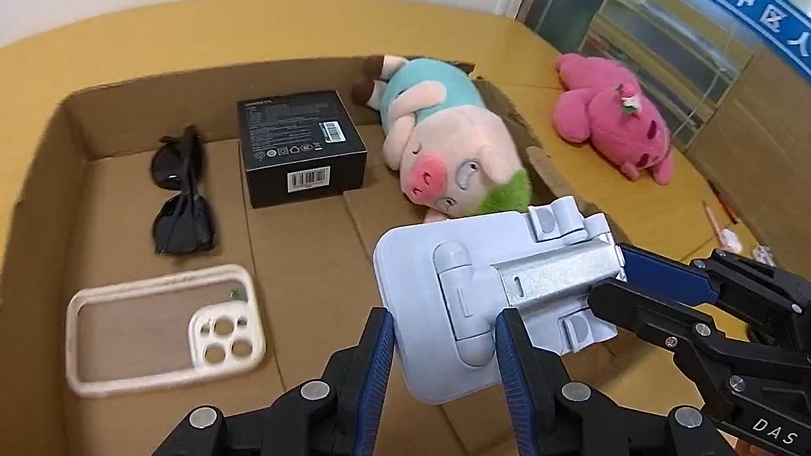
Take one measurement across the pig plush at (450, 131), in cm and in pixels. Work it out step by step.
True size ~ 10.3 cm
Endpoints: (386, 164), (491, 111)
Size in pixels = sqrt((491 - 386)**2 + (164 - 111)**2) = 118 px
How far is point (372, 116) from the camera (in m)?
0.393
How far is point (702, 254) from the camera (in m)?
0.477
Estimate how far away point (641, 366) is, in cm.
30.7
